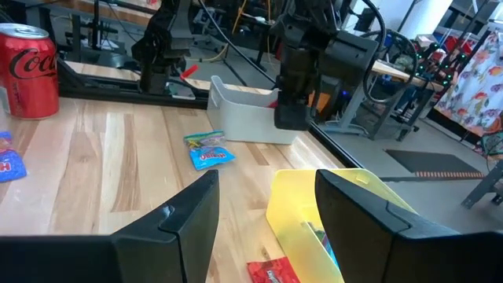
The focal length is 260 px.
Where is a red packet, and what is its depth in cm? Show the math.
Pixel: (273, 271)
Endpoints: (247, 270), (292, 270)
Span in the image = 292 - 247 = 45 px
Physical span ≈ 5.1 cm
Depth = focal length * physical span / span in the image = 260 * 5.1 / 45 = 29.5 cm
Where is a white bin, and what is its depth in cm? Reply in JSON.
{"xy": [240, 114], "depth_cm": 45.4}
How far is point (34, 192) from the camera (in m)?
0.28
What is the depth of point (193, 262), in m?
0.07
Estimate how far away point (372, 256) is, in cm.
7.0
